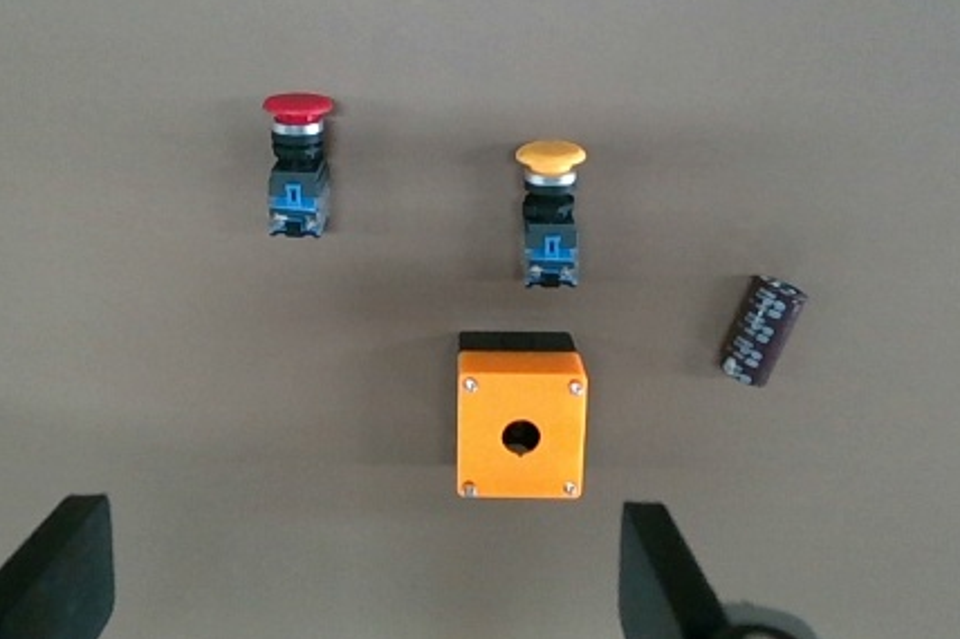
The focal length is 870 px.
Q: Quick one, camera's view: which side of the yellow-capped button @ column 543, row 158 is closer to the gripper, left or right?
A: right
B: left
A: B
Q: After rotating the picture a whole turn, is the red-capped button @ column 294, row 108 on the right or left of the yellow-capped button @ column 543, row 158?
A: right
B: left
A: B
Q: Which edge of the red-capped button @ column 294, row 108, left or right as the camera sees it, should a person grab to hold it at the end farthest from the gripper?
A: right
B: left
A: B
